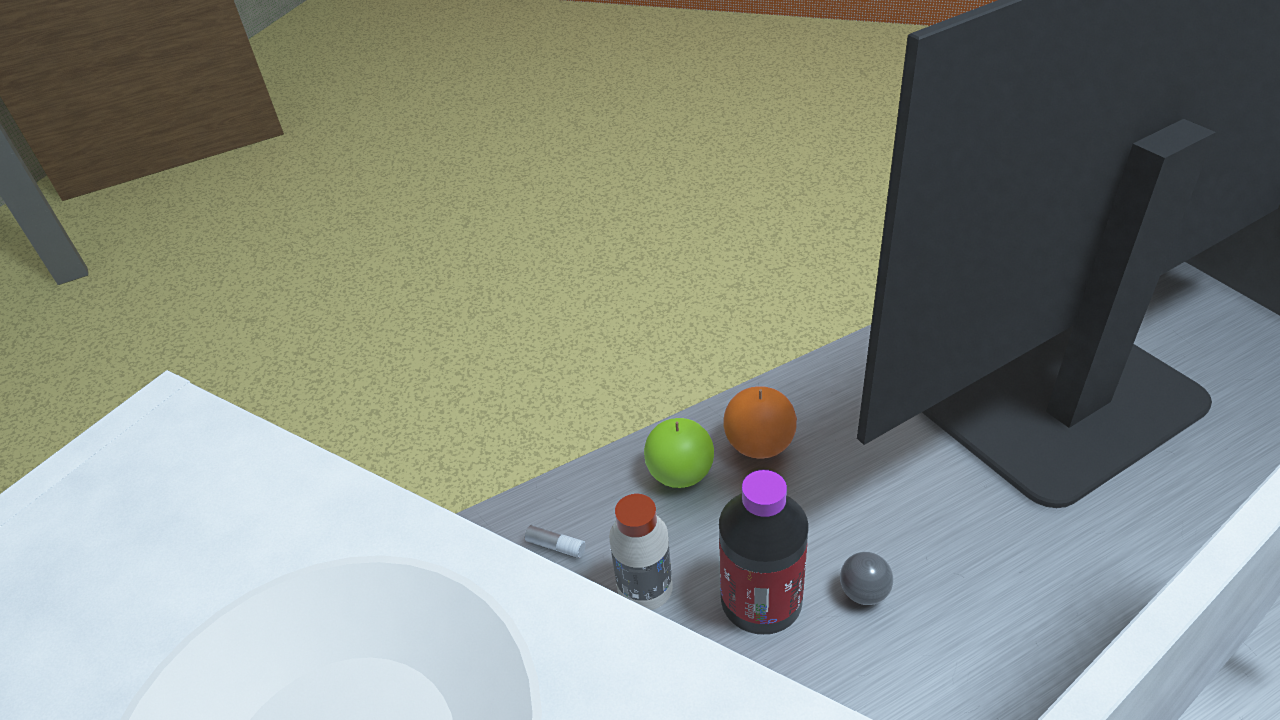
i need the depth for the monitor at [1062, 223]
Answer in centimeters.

65 cm

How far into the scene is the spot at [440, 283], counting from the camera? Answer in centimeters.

261 cm

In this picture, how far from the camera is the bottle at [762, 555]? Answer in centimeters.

63 cm

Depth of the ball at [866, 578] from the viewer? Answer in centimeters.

68 cm

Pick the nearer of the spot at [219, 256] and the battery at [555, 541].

the battery at [555, 541]

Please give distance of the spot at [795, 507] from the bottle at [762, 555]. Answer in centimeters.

4 cm

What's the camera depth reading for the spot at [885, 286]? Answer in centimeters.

58 cm

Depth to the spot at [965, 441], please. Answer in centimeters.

81 cm

